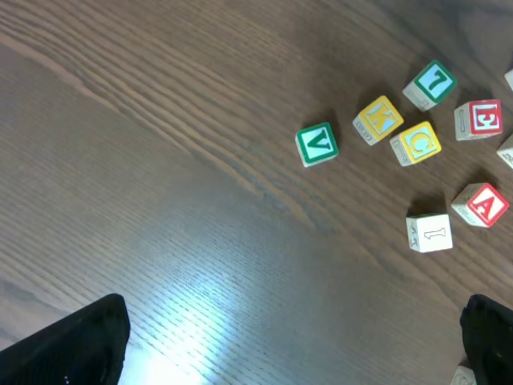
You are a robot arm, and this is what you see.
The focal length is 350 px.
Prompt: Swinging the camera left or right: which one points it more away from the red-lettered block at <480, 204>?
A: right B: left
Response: B

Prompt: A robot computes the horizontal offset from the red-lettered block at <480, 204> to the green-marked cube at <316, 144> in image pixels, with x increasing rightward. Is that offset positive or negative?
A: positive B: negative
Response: B

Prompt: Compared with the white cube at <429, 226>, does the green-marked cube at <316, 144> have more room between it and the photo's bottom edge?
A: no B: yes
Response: B

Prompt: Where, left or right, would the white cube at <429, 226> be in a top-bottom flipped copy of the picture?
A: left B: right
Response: B

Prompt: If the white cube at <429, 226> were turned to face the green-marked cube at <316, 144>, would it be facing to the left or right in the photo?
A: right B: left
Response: B

